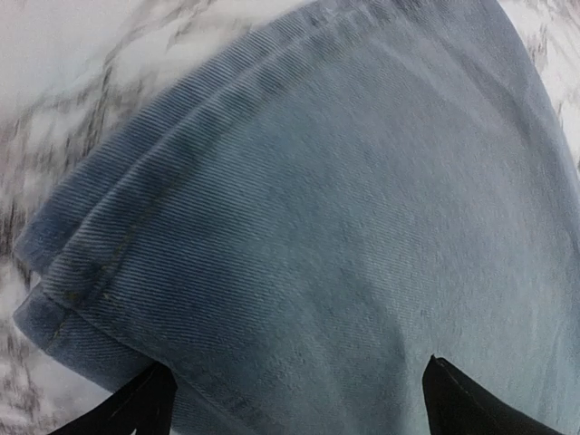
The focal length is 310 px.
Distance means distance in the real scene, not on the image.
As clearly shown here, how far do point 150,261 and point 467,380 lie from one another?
106mm

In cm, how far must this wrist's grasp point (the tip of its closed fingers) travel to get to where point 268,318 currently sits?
2.5

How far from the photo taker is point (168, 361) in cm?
9.4

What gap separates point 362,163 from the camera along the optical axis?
4.56 inches

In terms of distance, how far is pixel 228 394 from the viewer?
10.0cm

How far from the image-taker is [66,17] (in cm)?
8.5

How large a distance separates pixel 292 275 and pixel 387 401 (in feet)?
0.25

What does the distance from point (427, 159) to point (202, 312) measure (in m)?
0.11

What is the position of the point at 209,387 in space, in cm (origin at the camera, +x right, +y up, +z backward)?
(-3.1, -6.0, -9.8)

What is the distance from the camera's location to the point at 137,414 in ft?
0.22

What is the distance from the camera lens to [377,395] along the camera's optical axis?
4.61 inches

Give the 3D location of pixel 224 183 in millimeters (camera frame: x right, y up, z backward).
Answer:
(-24, 14, -102)

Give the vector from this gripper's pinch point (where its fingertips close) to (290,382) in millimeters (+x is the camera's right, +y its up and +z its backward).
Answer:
(-3, -8, -13)

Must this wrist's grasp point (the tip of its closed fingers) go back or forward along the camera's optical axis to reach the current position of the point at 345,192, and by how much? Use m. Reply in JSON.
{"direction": "forward", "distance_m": 0.021}

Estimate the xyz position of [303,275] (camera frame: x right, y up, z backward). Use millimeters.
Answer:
(3, -19, -108)

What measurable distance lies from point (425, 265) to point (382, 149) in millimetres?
53

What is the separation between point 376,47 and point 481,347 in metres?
0.16

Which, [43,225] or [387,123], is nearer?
[43,225]

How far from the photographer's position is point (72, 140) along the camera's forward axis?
88mm

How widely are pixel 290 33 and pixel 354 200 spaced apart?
74mm

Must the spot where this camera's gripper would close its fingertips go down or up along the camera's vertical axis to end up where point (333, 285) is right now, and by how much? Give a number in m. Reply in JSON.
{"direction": "up", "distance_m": 0.030}

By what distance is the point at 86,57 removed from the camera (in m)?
0.09

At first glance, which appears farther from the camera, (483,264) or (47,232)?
(483,264)

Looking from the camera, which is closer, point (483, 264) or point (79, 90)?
point (79, 90)

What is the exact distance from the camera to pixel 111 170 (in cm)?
9.2
